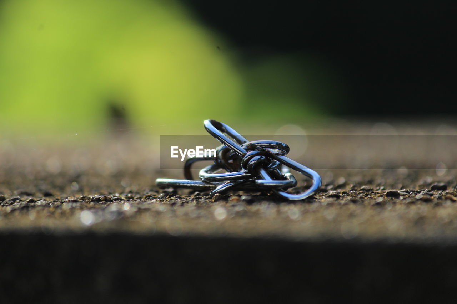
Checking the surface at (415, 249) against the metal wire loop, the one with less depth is the surface at (415, 249).
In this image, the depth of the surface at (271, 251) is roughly 13.2 centimeters.
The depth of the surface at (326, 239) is 13.2 centimeters.
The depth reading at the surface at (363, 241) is 13.1 centimeters.
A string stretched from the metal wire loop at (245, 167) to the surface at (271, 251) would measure 4.3 centimeters.
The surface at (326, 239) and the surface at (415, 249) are 1.7 centimeters apart.
